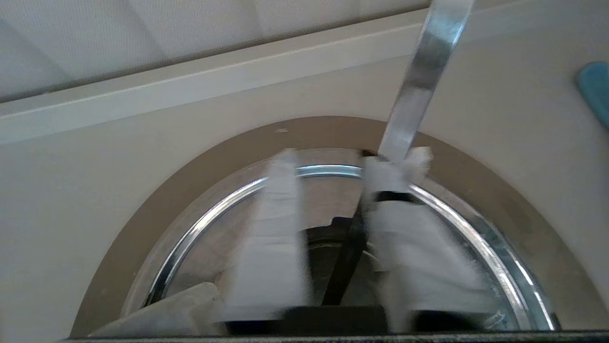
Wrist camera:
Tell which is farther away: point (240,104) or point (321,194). point (240,104)
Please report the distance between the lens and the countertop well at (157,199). 0.219m
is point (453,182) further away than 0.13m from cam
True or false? true
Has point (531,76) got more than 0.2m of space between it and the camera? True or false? true
